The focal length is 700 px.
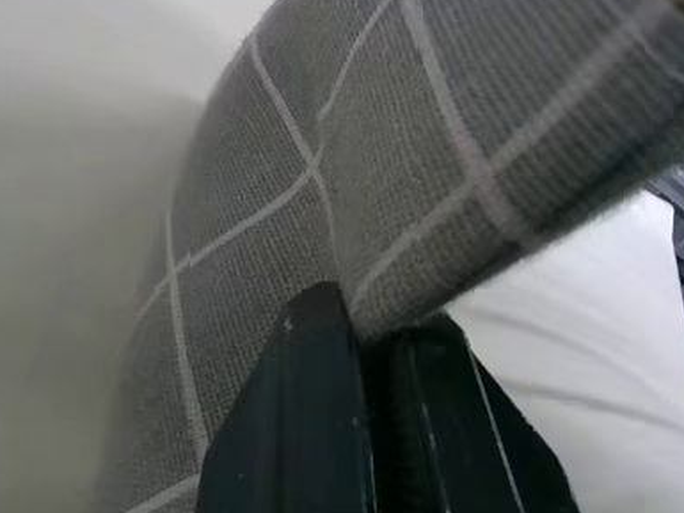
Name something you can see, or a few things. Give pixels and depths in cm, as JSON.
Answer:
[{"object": "checked fabric", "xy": [445, 102], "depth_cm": 7.6}]

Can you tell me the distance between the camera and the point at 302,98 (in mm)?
118

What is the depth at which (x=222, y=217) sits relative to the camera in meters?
0.124

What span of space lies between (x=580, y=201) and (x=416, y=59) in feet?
0.094

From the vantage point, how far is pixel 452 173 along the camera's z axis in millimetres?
71

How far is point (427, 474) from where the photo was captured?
0.062 m

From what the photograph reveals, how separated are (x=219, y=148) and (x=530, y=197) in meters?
0.081

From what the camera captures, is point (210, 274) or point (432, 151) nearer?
point (432, 151)

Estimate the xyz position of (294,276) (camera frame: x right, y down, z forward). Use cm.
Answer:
(-0.7, 0.3, 10.6)

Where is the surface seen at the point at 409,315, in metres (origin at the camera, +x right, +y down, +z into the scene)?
(0.007, 0.006, 0.074)

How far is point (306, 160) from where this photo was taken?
0.367ft

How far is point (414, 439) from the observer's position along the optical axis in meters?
0.065

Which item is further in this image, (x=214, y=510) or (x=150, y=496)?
(x=150, y=496)

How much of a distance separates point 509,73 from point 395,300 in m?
0.026

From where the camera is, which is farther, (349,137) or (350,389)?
(349,137)

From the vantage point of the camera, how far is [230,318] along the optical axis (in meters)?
0.110

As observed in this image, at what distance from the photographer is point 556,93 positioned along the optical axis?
0.066 meters

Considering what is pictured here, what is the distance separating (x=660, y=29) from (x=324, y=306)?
1.57 inches
